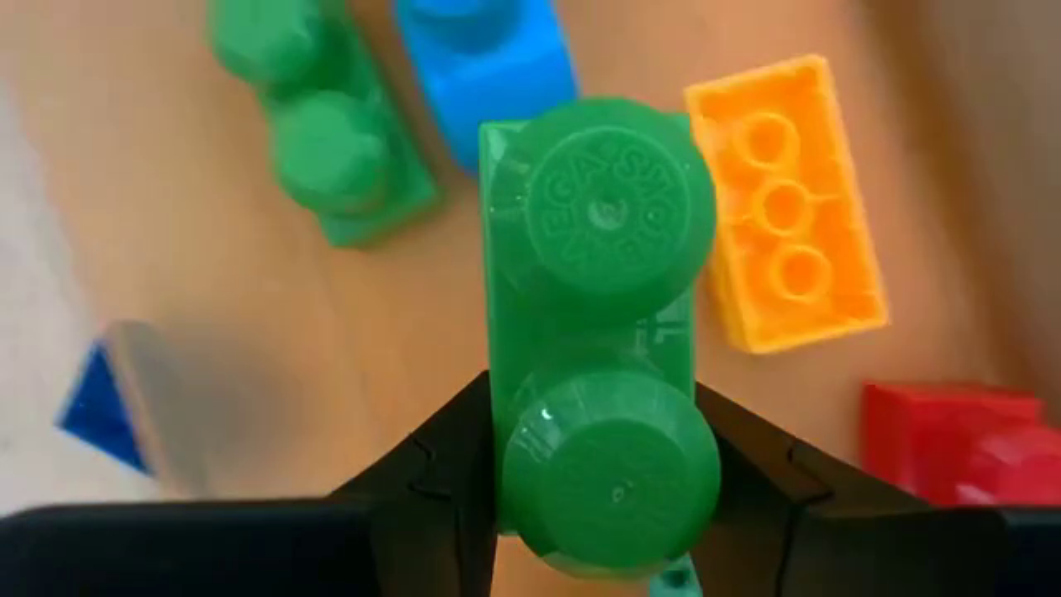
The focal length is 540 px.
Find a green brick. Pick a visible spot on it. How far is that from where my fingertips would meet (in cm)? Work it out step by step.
Where the fingertips would meet: pixel (584, 392), depth ≈ 10.9 cm
Green brick: pixel (594, 183), depth ≈ 6.8 cm
Forward = object depth - fingertip depth = 6.8 - 10.9 = -4.1 cm
Right of the fingertips ≈ -0.3 cm
Down from the fingertips ≈ -3.3 cm
Total distance = √(forward² + right² + down²) = √((-4.1)² + (-0.3)² + (-3.3)²) = 5.3 cm
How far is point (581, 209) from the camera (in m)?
0.068
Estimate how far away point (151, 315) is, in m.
0.163
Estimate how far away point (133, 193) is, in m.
0.162
